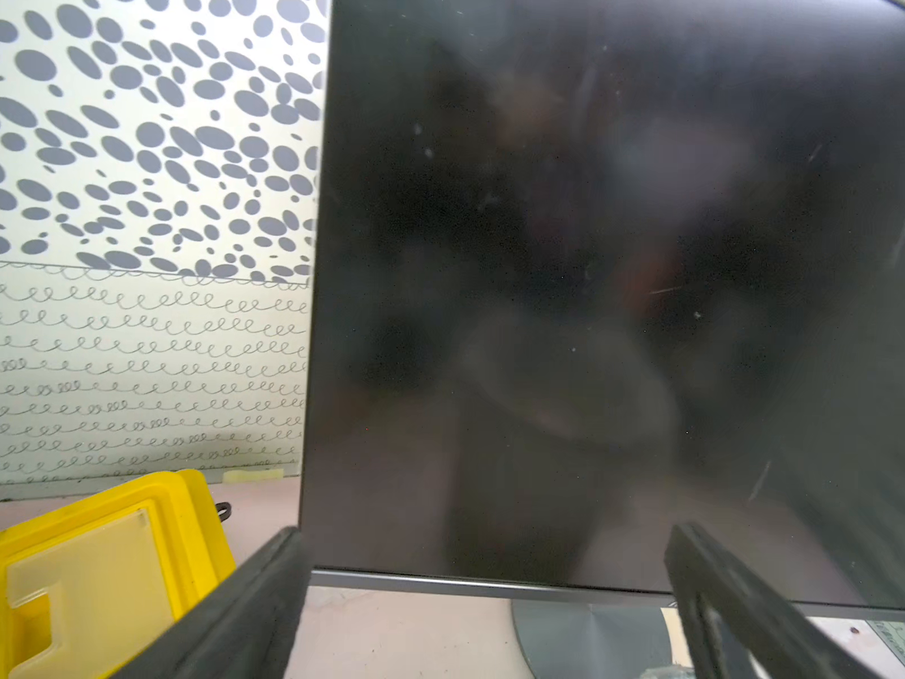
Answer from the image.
> Lateral offset, tool tip to the monitor located at column 599, row 295 in cm? A rough figure will do.
right 5 centimetres
> Tell me the up/down offset of the monitor located at column 599, row 295 relative to the end effector's line of sight in the wrist image. Give it in cm. A rough figure will do.
up 2 centimetres
> How far must the end effector move forward until its tips are level with the monitor located at column 599, row 295 in cm? A rough figure will do.
~10 centimetres
